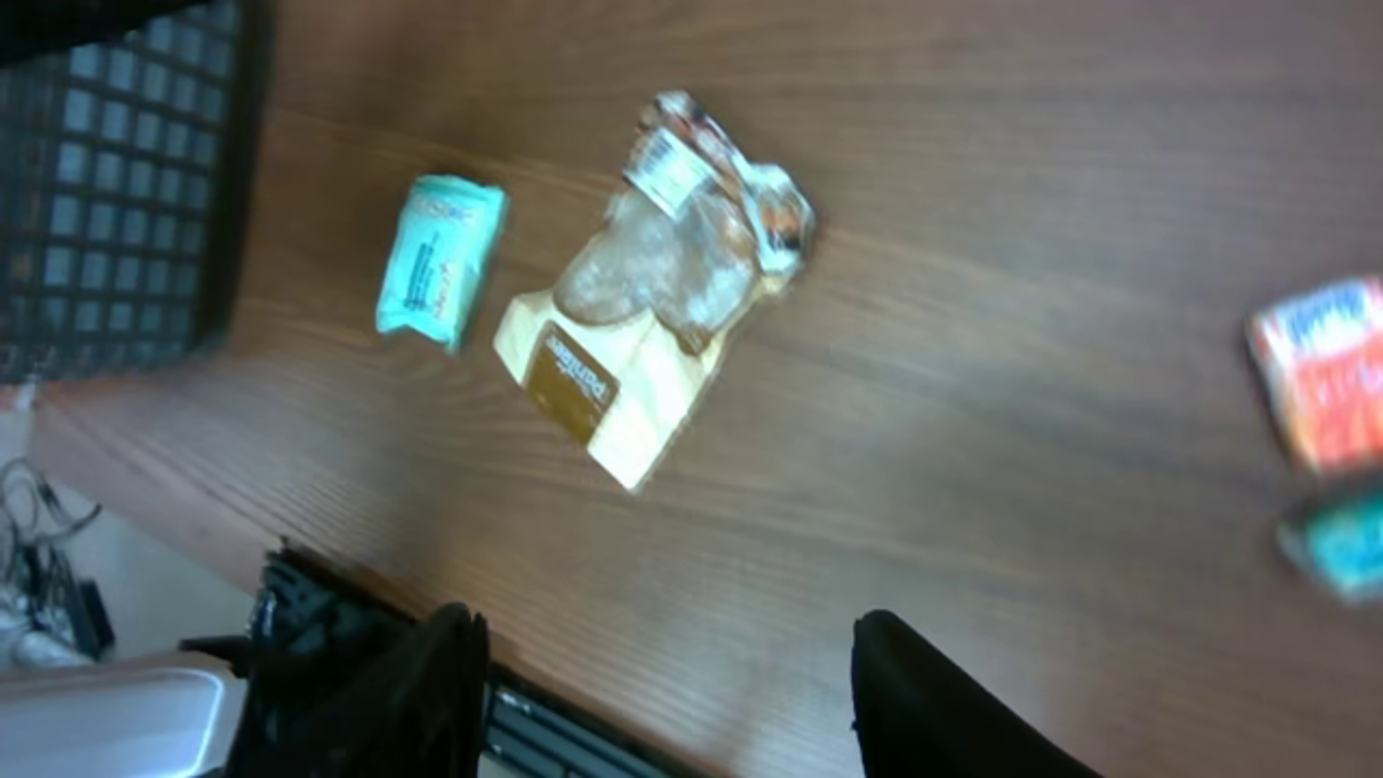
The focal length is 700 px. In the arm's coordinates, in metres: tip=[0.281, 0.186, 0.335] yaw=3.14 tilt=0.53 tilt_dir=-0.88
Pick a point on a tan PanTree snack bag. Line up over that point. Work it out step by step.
Tan PanTree snack bag: pixel (612, 338)
Going straight down, the gripper lands at: (892, 430)
Error right in the picture ~ -0.174 m
Error up in the picture ~ 0.056 m
Picture right, in the arm's axes = (cos(yaw), sin(yaw)) = (cos(3.14), sin(3.14)) = (-1.000, 0.002)
Picture up, in the arm's axes = (-sin(yaw), cos(yaw)) = (-0.002, -1.000)
Move = error right * picture right + error up * picture up = -0.174 * (-1.000, 0.002) + 0.056 * (-0.002, -1.000) = (0.174, -0.056) m
Target = tip + move = (0.281, 0.186) + (0.174, -0.056) = (0.455, 0.130) m
Distance to move = sqrt(0.174**2 + (-0.056)**2) = 0.183 m
Lined up already (within 0.02 m)? 0.183 >= 0.02, so no
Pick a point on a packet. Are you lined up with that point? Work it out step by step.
Packet: pixel (1319, 333)
Going straight down, the gripper lands at: (892, 430)
Error right in the picture ~ 0.196 m
Error up in the picture ~ 0.054 m
Picture right, in the arm's axes = (cos(yaw), sin(yaw)) = (cos(3.14), sin(3.14)) = (-1.000, 0.002)
Picture up, in the arm's axes = (-sin(yaw), cos(yaw)) = (-0.002, -1.000)
Move = error right * picture right + error up * picture up = 0.196 * (-1.000, 0.002) + 0.054 * (-0.002, -1.000) = (-0.196, -0.054) m
Target = tip + move = (0.281, 0.186) + (-0.196, -0.054) = (0.085, 0.132) m
Distance to move = sqrt((-0.196)**2 + (-0.054)**2) = 0.203 m
Lined up (within 0.02 m)? 0.203 >= 0.02, so no
